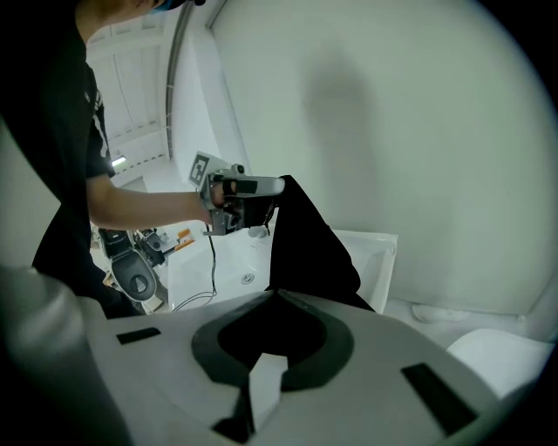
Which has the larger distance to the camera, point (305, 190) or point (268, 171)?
point (268, 171)

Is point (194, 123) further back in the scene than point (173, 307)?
yes

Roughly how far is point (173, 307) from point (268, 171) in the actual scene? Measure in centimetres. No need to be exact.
71

